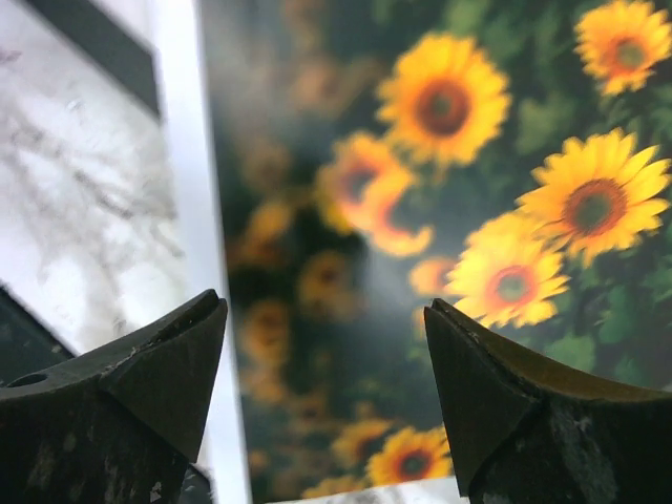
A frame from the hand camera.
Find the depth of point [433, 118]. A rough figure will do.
approx. 7in
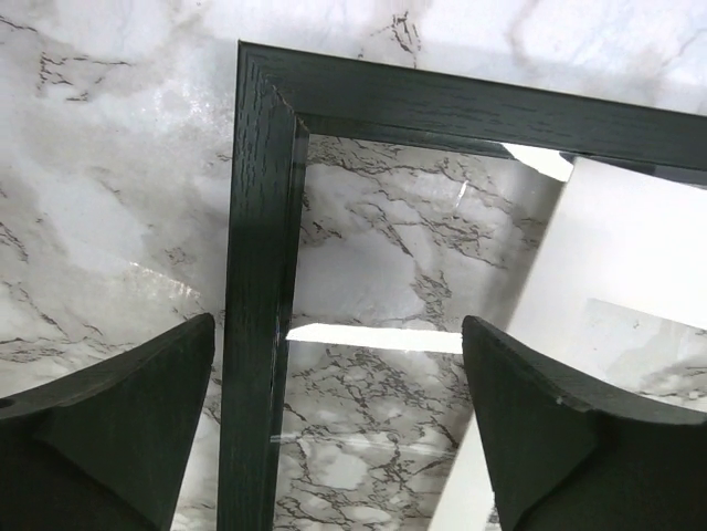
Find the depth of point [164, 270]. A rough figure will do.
approx. 7in
